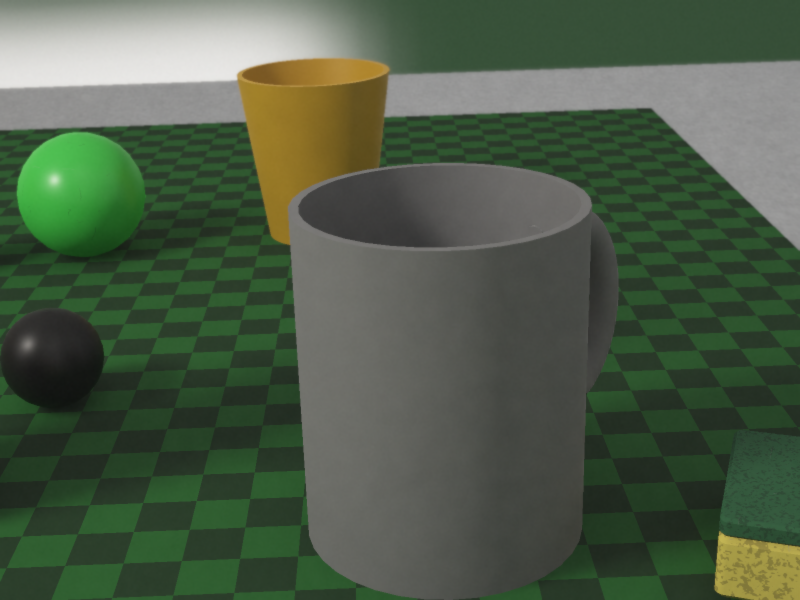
(1) Which is nearest the camera out of the cup at <311, 125> and the mug at <447, 371>? Use a full sentence.
Solution: Between the cup at <311, 125> and the mug at <447, 371>, the one that comes first in depth is the mug.
(2) What depth would a depth sensor at the camera report for pixel <103, 423>? Use a full sentence.
Solution: The depth of pixel <103, 423> is 47.0 cm.
(3) how far between the cup at <311, 125> and the ball at <52, 357>
Use a full sentence.
Solution: The segment joining the cup at <311, 125> and the ball at <52, 357> has a length of 21.9 cm.
